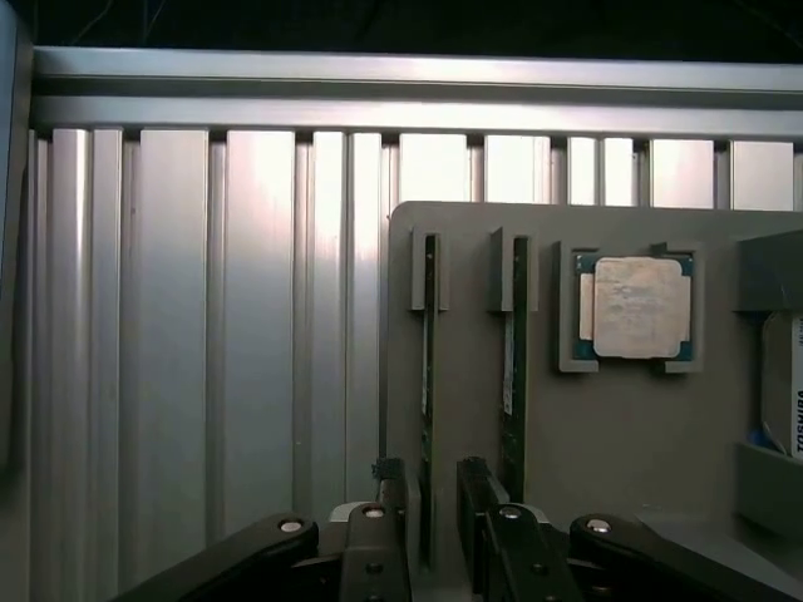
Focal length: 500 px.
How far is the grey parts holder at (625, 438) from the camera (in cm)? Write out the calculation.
Real size ≈ 16.8 cm
Edge pixels: (388, 394), (752, 405)
Size in the image = √((752 - 388)² + (405 - 394)²) = 364 px
Depth = focal length × real size / size in the image = 500 × 16.8 / 364 = 23.1 cm
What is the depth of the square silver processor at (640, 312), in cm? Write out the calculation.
Real size ≈ 4.3 cm
Edge pixels: (640, 257), (640, 358)
Size in the image = 358 - 257 = 101 px
Depth = focal length × real size / size in the image = 500 × 4.3 / 101 = 21.3 cm
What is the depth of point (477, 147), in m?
0.23
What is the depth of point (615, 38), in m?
1.06
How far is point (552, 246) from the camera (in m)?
0.22
